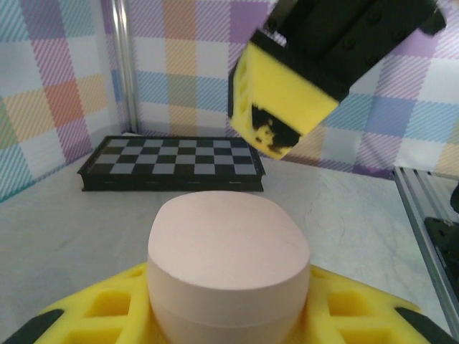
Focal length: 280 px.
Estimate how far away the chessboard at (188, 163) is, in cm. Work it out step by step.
Actual size ≈ 35.6 cm
Endpoints: (85, 163), (261, 164)
Size in pixels = √((261 − 85)² + (164 − 163)²) = 176 px
Distance from the camera = focal length × actual size / size in pixels = 280 × 35.6 / 176 = 56.6 cm
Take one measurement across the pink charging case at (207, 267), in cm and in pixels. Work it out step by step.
Actual size ≈ 3.5 cm
Endpoints: (148, 267), (309, 267)
Size in pixels = 309 − 148 = 161 px
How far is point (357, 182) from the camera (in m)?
0.615
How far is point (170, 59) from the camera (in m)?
0.752
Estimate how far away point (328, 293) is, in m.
0.066
